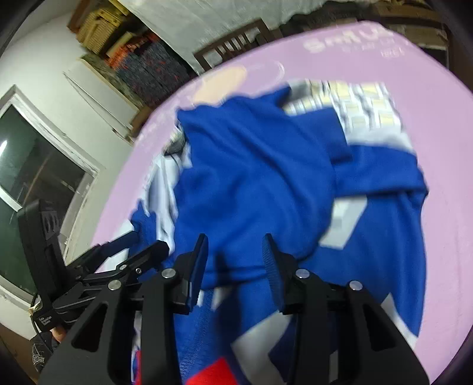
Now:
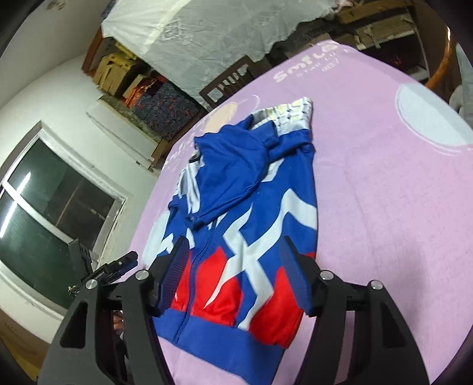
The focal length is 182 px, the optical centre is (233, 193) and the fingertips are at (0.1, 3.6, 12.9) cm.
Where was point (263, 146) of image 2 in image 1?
[328, 160]
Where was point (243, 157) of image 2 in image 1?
[282, 171]
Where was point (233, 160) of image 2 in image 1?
[252, 170]
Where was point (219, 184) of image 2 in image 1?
[221, 218]
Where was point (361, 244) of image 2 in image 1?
out of view
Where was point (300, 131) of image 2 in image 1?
[408, 156]
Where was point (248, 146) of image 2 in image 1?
[290, 148]
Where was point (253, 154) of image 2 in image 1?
[307, 172]
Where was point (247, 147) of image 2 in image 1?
[290, 151]
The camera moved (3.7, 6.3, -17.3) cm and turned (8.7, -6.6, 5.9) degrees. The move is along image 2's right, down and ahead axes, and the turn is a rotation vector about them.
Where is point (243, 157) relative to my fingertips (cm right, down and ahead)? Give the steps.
In image 1: (282, 171)
Lens distortion: small
With the camera's turn undone = (282, 171) rotated by (-8.7, 6.6, -5.9) degrees = (304, 192)
Shift in x = 304 − 243 = 61 px
Pixels from centre = 304 − 233 = 71 px
Depth = (focal length × move right − pixels from centre × move ahead) / shift = (182 × 3.7 − 71 × (-17.3)) / 61 = (673.4 − (-1228.3)) / 61 = 1901.7 / 61 = 31.2 cm
Right of the camera = (x − centre x) × depth / focal length = (243 − 233) × 31.2 / 182 = 1.7 cm
Down from the camera = (y − centre y) × depth / focal length = (157 − 193) × 31.2 / 182 = -6.2 cm
Offset = (right, down, depth) − fingertips = (1.7, -6.2, 31.2) − (0.1, 3.6, 12.9) = (1.6, -9.8, 18.3) cm
Between the fingers? no
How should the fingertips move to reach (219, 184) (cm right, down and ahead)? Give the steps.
In image 1: (221, 218)
Lens distortion: small
With the camera's turn undone = (221, 218) rotated by (-8.7, 6.6, -5.9) degrees = (246, 247)
Shift in y = 247 − 184 = 63 px
Pixels from centre = 247 − 193 = 54 px
Depth = (focal length × move down − pixels from centre × move ahead) / shift = (182 × 6.3 − 54 × (-17.3)) / 63 = (1146.6 − (-934.2)) / 63 = 2080.8 / 63 = 33.0 cm
Right of the camera = (x − centre x) × depth / focal length = (219 − 233) × 33.0 / 182 = -2.5 cm
Down from the camera = (y − centre y) × depth / focal length = (184 − 193) × 33.0 / 182 = -1.6 cm
Offset = (right, down, depth) − fingertips = (-2.5, -1.6, 33.0) − (0.1, 3.6, 12.9) = (-2.6, -5.2, 20.1) cm
Between the fingers? no
